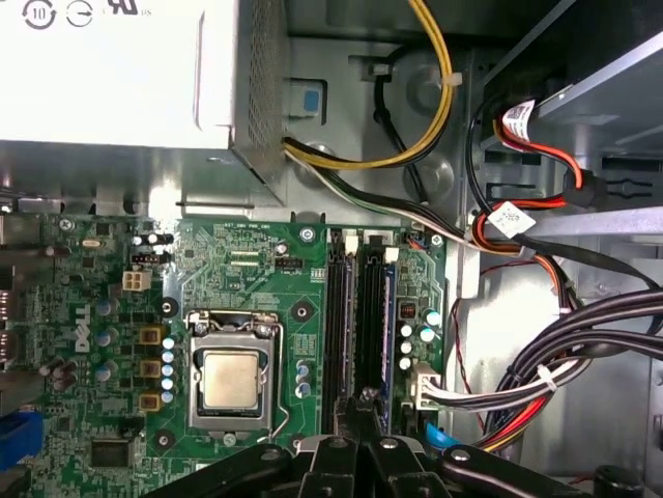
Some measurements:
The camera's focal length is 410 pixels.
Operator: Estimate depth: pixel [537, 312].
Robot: Its depth is about 25.3 cm.
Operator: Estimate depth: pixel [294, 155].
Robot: 21.5 cm from the camera.
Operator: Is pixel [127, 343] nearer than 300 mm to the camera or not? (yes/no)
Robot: yes
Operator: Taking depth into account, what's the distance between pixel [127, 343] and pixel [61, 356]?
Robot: Close to 3.8 cm.
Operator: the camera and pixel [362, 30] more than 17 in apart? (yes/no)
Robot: no
